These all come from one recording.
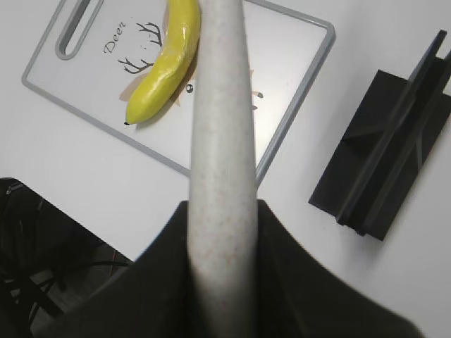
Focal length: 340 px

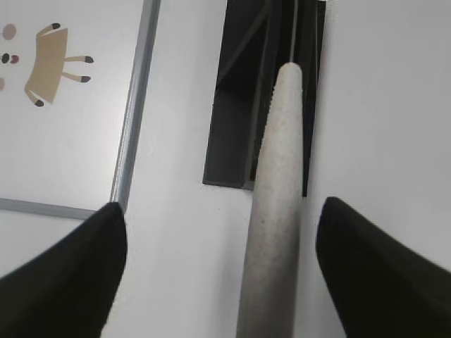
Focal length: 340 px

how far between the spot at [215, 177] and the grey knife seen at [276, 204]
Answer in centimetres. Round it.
approximately 15 centimeters

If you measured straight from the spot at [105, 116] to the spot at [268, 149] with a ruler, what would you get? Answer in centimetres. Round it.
approximately 18 centimeters

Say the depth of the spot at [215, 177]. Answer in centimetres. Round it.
approximately 26 centimeters

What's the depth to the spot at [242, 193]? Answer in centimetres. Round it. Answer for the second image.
approximately 27 centimeters

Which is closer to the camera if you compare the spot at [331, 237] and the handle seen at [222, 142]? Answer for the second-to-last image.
the handle seen at [222, 142]

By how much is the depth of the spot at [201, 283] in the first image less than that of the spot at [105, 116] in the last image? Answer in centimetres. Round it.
18 centimeters

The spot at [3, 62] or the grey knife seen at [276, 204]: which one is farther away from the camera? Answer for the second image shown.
the spot at [3, 62]

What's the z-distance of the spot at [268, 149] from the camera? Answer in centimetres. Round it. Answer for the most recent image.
approximately 13 centimeters

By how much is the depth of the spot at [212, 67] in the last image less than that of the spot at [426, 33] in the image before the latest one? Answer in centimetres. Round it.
8 centimeters

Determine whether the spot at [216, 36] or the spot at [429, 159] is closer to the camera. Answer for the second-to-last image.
the spot at [216, 36]

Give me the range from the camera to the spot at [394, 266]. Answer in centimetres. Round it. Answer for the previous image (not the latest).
approximately 34 centimeters

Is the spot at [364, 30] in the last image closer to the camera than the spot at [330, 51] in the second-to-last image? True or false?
true

